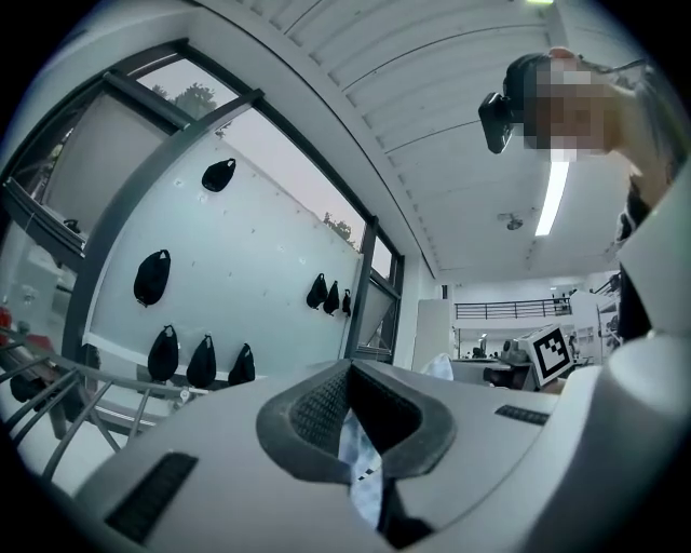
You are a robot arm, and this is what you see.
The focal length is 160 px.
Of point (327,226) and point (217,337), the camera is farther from point (327,226).
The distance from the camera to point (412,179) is 1.6 m.
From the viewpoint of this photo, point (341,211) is 1.6 m away.
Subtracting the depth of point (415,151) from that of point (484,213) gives 0.4 m.
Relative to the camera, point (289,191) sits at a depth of 1.1 m.
